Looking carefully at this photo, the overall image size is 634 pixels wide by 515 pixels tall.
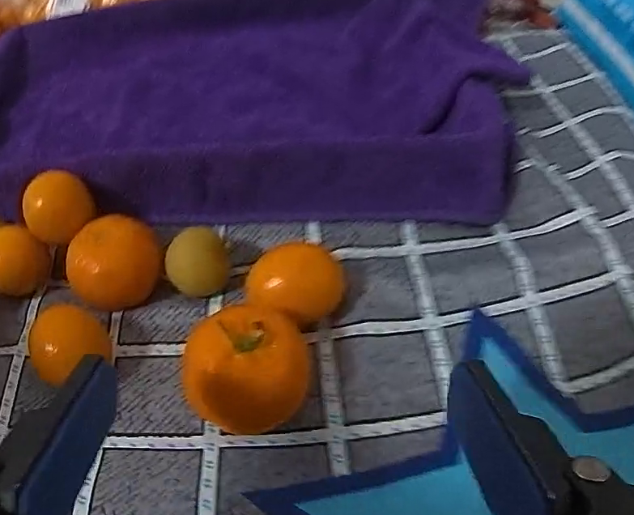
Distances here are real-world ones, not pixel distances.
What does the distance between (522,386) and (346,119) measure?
0.167 m

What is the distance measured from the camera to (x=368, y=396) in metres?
0.169

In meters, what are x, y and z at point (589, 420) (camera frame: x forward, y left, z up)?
(0.154, -0.098, -0.059)

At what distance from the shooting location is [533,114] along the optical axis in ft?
0.897

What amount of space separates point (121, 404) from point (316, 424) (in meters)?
0.071

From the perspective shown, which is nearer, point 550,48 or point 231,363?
point 231,363

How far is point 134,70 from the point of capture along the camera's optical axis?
0.320 m

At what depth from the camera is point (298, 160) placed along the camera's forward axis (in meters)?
0.205

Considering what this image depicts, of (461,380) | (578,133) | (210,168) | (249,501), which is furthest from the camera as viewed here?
(578,133)

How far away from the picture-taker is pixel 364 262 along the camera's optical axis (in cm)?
20.7

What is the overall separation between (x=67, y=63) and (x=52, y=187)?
0.672ft

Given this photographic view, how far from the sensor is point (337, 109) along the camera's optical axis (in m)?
0.271

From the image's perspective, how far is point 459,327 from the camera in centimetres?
18.5

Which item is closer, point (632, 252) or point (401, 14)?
point (632, 252)

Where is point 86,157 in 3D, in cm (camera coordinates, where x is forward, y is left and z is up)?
(20.3, 10.3, 4.4)

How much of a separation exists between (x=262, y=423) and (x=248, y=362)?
2.1 centimetres

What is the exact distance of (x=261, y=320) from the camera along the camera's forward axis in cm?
15.4
